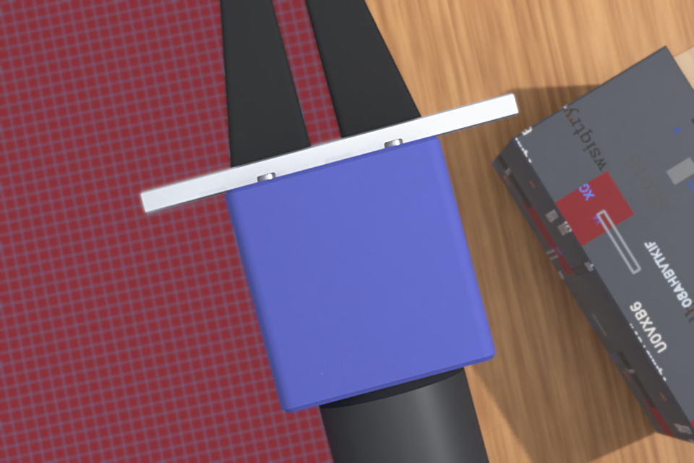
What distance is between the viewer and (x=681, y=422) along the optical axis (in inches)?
22.56

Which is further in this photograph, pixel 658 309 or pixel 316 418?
pixel 316 418

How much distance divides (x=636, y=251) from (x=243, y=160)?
7.70 inches

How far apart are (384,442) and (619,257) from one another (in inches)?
7.29

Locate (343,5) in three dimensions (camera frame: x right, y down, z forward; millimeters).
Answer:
(-1, -60, 421)

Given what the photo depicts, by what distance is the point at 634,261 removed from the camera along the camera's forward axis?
56.4cm

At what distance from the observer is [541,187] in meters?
0.570

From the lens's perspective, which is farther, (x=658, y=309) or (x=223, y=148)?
(x=223, y=148)

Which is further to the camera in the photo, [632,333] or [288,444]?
[288,444]

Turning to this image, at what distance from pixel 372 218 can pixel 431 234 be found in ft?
0.051

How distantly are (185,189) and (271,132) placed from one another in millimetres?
28

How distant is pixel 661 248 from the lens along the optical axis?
0.564 meters

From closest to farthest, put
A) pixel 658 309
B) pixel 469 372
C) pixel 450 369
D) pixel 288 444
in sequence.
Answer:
1. pixel 450 369
2. pixel 658 309
3. pixel 469 372
4. pixel 288 444

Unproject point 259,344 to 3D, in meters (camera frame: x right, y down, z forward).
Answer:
(-0.087, 0.112, 1.563)

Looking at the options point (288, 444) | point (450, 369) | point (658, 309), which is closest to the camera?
point (450, 369)

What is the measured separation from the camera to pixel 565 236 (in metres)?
0.579

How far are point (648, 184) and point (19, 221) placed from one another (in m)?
1.095

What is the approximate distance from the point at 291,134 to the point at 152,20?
1.193 m

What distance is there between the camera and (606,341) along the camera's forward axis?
24.74 inches

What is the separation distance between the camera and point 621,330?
0.582 meters

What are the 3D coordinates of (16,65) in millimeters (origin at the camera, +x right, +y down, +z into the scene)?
(-332, -167, 1582)

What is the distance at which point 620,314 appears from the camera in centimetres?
56.4

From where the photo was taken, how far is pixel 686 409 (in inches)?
22.06
